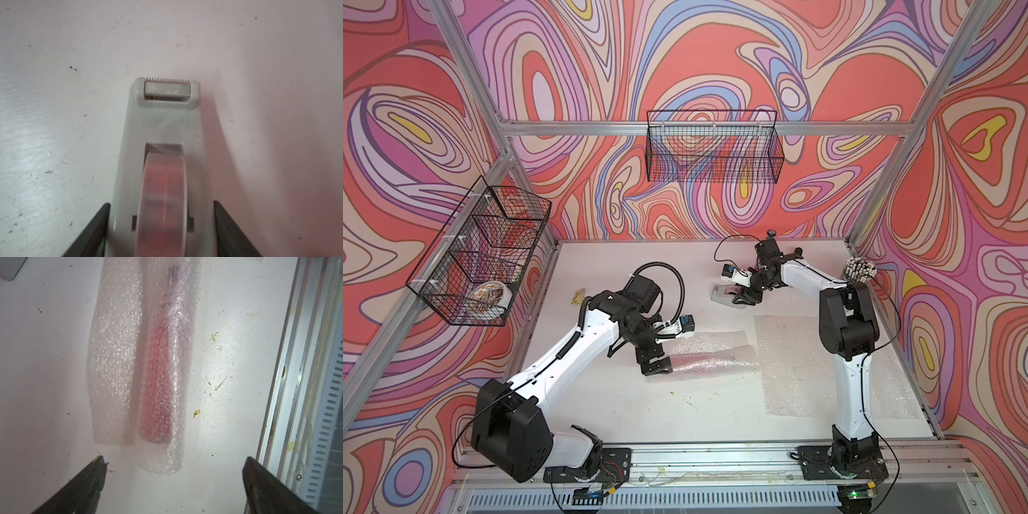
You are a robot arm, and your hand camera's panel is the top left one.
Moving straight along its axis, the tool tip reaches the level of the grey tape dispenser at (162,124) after 24mm.
